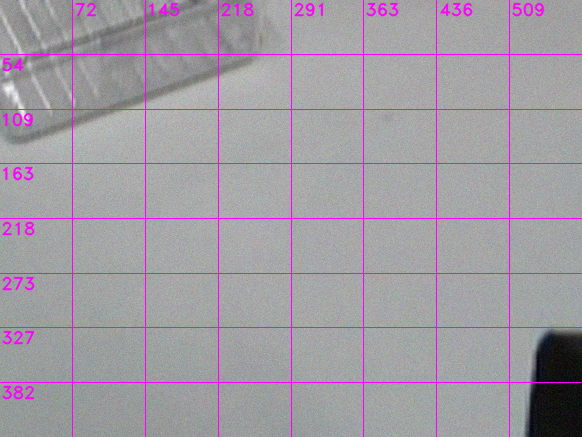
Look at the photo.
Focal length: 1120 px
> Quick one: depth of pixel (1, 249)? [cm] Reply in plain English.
Seen from the camera, pixel (1, 249) lies at a depth of 43.2 centimeters.
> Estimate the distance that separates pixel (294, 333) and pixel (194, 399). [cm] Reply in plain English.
The real-world distance between pixel (294, 333) and pixel (194, 399) is approximately 4.5 centimeters.
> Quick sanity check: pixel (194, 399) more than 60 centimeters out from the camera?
Nope.
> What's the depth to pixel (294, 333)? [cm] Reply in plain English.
Pixel (294, 333) is at a depth of 41.6 centimeters.
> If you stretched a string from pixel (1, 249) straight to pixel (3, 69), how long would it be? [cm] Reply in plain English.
The distance from pixel (1, 249) to pixel (3, 69) is 7.0 centimeters.
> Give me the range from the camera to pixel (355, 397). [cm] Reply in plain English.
Pixel (355, 397) appears at a camera distance of 40.2 centimeters.
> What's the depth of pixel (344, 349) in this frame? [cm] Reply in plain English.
The distance from the camera to pixel (344, 349) is 41.3 centimeters.
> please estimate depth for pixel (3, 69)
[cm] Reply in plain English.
The depth of pixel (3, 69) is 42.6 centimeters.
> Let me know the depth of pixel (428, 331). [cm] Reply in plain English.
Pixel (428, 331) lies at roughly 41.9 centimeters from the camera.
